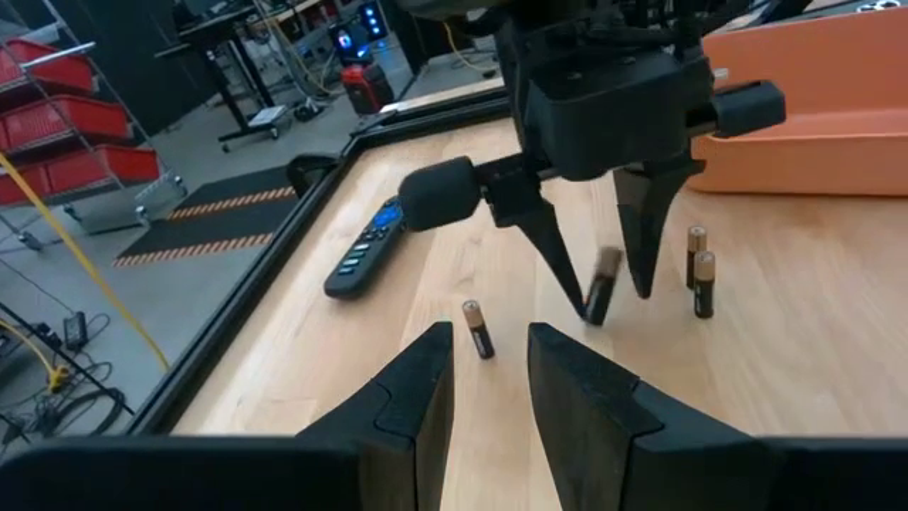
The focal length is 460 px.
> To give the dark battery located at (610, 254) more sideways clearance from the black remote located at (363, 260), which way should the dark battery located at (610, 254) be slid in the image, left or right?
Right.
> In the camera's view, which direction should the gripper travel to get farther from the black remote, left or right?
Right.
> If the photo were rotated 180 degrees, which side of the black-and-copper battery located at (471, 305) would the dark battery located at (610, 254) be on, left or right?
Left.
